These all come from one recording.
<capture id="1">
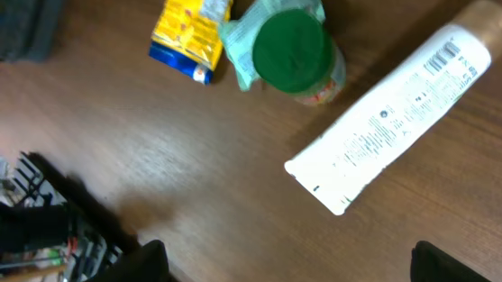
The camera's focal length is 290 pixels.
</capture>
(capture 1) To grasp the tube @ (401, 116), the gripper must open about 0.056 meters.
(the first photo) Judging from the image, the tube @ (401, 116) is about 0.217 meters long.
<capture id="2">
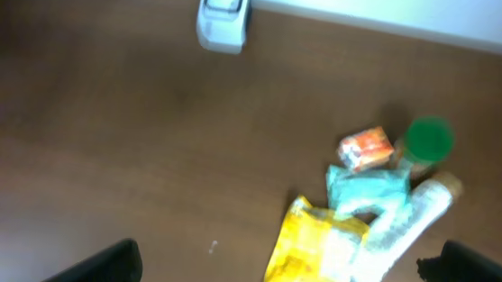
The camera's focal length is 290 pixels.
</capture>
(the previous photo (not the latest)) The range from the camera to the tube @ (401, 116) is 0.248 meters.
